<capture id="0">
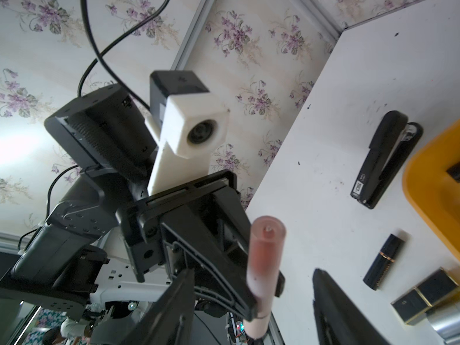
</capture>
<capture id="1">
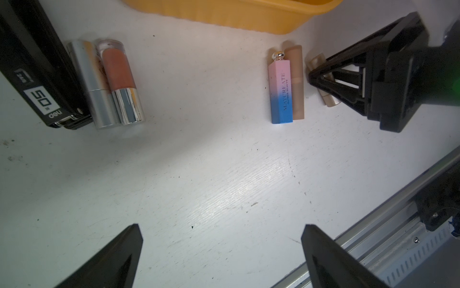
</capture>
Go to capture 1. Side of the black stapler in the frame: left.
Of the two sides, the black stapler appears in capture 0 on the right.
